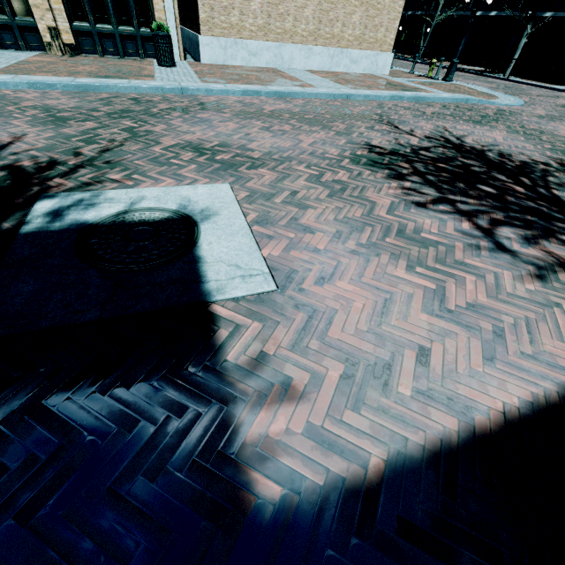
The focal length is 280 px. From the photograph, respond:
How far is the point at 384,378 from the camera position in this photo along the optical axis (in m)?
1.78

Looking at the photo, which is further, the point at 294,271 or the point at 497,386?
the point at 294,271

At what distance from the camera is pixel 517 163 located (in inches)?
211

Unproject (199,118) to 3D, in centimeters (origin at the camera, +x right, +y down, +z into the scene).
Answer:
(-174, -341, 588)

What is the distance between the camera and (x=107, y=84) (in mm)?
6934

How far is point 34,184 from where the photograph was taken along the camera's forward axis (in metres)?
3.26

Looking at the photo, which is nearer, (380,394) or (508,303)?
(380,394)

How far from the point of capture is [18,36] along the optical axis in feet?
32.4

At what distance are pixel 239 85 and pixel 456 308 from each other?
9.08 meters

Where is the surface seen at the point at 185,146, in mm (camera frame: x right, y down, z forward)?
(-1575, -2222, 4602)

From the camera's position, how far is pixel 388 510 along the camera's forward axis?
1284 mm

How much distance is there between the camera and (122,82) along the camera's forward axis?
24.0ft

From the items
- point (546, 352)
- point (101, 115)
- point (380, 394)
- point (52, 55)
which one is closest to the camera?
point (380, 394)

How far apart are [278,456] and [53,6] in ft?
50.1

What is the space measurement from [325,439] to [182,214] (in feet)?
8.32

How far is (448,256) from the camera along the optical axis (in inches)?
112

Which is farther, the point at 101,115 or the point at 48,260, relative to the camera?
the point at 101,115

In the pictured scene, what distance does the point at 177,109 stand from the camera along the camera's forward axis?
20.8ft

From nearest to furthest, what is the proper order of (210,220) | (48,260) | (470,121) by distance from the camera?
(48,260) < (210,220) < (470,121)

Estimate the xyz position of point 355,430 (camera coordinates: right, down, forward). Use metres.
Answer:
(0.39, 0.80, 1.53)

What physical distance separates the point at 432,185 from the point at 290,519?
4440 mm

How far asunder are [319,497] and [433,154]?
5.92m

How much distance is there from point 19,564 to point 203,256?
1965 millimetres
